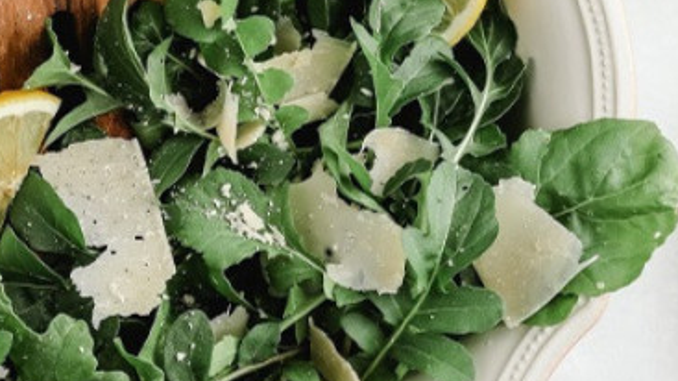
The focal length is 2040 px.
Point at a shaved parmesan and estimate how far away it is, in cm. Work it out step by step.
Position in the image: (113, 224)
Edge pixels: (87, 141), (141, 313)
Apparent span = √((141 − 87)² + (313 − 141)²) = 180 px
Physical span ≈ 5.8 cm
Distance = focal length × physical span ÷ apparent span = 2040 × 5.8 ÷ 180 = 65.7 cm
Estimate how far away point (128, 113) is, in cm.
68.8
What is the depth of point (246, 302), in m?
0.679
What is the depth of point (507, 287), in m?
0.670
